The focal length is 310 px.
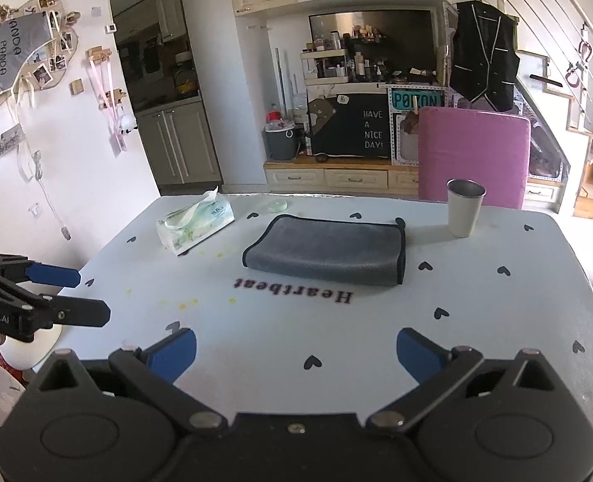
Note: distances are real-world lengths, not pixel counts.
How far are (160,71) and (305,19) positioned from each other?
62.39 inches

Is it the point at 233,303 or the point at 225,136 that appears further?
the point at 225,136

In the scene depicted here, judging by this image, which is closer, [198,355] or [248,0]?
[198,355]

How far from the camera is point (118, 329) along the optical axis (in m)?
0.505

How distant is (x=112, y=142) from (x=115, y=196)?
0.813 feet

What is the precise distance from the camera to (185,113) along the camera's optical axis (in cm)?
240.5

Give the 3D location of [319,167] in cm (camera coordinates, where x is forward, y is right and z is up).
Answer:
(233.6, 17.3, 56.7)

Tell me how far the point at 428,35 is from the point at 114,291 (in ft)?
8.304

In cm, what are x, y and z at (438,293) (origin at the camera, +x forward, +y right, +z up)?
(47.6, 23.8, -8.6)

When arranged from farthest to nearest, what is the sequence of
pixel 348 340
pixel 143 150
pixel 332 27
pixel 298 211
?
pixel 332 27 > pixel 143 150 > pixel 298 211 > pixel 348 340

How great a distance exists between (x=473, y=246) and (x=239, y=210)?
57.9 cm

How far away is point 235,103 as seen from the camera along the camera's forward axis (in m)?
2.230

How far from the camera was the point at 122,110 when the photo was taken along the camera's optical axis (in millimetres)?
1180

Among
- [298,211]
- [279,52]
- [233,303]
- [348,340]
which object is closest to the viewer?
[348,340]

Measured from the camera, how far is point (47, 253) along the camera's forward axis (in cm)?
90.9

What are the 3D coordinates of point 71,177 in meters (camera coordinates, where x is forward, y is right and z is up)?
(0.996, -0.909, 0.268)

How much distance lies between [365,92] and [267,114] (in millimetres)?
865

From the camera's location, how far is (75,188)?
1.023m

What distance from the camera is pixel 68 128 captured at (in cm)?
93.9

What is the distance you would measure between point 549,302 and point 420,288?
0.252m

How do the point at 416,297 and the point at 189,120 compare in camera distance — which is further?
the point at 189,120

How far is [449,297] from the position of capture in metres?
0.463

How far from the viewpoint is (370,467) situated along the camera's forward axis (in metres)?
0.042
